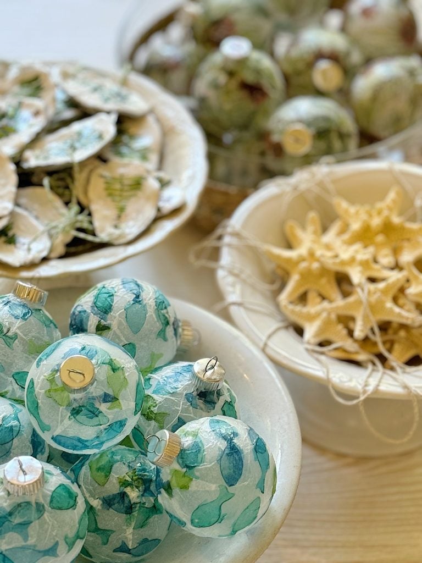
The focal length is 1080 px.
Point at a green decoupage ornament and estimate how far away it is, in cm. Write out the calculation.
Position in the image: (214, 475)
Edges: (157, 432), (264, 513)
Apparent span = sqrt((264 - 157)**2 + (513 - 432)**2) = 134 px
Real span ~ 8.5 cm
Distance from the camera = focal length * real span / apparent span = 1080 * 8.5 / 134 = 68.5 cm
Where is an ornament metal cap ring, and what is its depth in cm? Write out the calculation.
Position in the image: (23, 475)
Edges: (5, 487), (41, 464)
Apparent span = sqrt((41 - 5)**2 + (487 - 464)**2) = 43 px
Real span ~ 2.6 cm
Distance from the camera = focal length * real span / apparent span = 1080 * 2.6 / 43 = 65.3 cm
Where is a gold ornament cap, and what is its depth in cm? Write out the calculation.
Position in the image: (163, 448)
Edges: (154, 464), (172, 431)
Apparent span = sqrt((172 - 154)**2 + (464 - 431)**2) = 38 px
Real span ~ 2.4 cm
Distance from the camera = focal length * real span / apparent span = 1080 * 2.4 / 38 = 68.2 cm
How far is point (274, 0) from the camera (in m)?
1.245
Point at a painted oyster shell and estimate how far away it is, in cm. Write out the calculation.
Position in the image: (71, 143)
Edges: (21, 164), (116, 120)
Apparent span = sqrt((116 - 21)**2 + (164 - 120)**2) = 105 px
Real span ~ 9.5 cm
Distance from the camera = focal length * real span / apparent span = 1080 * 9.5 / 105 = 97.7 cm
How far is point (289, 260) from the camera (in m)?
0.981
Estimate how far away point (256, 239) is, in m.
1.006
